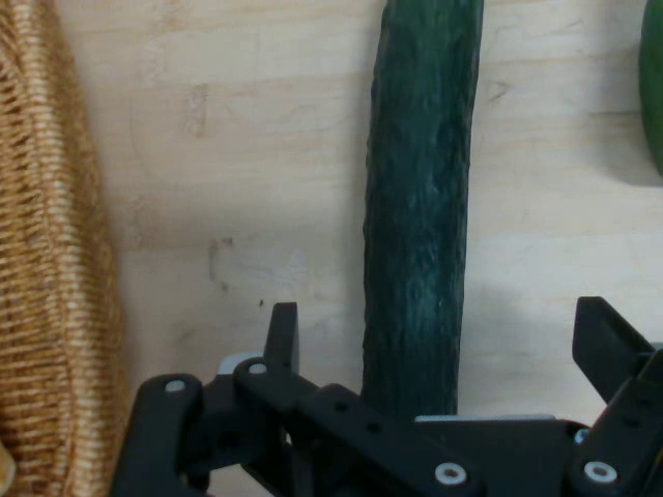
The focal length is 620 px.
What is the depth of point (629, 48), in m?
0.248
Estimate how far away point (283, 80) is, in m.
0.265
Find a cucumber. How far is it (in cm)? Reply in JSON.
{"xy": [427, 66], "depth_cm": 21.8}
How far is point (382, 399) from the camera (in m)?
0.214
